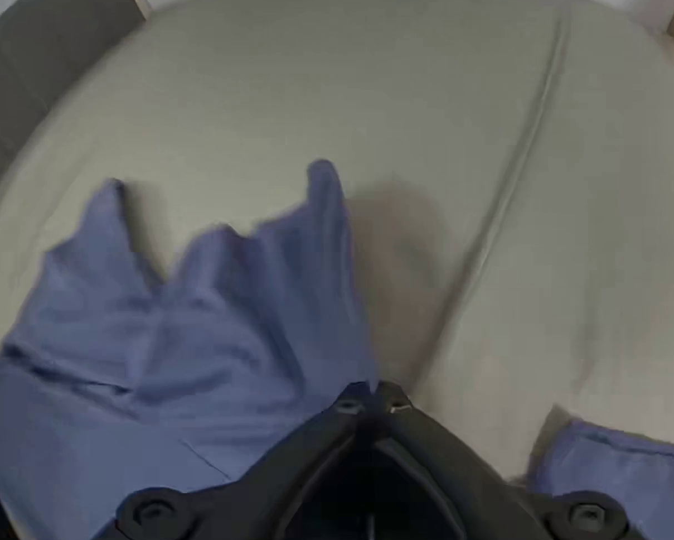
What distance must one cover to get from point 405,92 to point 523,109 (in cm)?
11.2

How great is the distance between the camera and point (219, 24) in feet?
1.47

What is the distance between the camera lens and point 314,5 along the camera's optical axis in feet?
1.30

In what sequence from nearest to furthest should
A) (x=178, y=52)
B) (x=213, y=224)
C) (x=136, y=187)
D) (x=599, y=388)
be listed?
(x=599, y=388) < (x=213, y=224) < (x=136, y=187) < (x=178, y=52)

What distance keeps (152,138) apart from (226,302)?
268 millimetres

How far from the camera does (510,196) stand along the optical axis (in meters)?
0.20

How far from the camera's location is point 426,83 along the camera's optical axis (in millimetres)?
261

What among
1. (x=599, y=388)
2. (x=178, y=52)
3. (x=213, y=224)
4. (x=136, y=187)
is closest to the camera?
(x=599, y=388)

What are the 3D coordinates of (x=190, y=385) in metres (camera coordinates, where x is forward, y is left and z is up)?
(0.186, 0.097, -0.075)

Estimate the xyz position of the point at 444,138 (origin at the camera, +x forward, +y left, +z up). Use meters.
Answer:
(0.231, -0.086, 0.106)

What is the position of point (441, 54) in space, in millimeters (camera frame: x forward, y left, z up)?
(278, -108, 234)

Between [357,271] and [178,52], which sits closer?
[357,271]

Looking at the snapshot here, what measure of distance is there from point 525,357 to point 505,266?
2.38 inches

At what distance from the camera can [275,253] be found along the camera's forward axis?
0.20 meters

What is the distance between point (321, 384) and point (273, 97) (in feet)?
0.92

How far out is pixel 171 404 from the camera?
18.3 cm

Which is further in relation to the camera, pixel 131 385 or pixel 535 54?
pixel 535 54

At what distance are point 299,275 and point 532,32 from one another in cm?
42.2

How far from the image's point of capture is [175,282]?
21.7 cm

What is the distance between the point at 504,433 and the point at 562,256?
0.12 meters

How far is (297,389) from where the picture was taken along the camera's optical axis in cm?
16.9

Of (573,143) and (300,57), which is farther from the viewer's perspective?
(300,57)

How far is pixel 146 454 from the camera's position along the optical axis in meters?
0.18
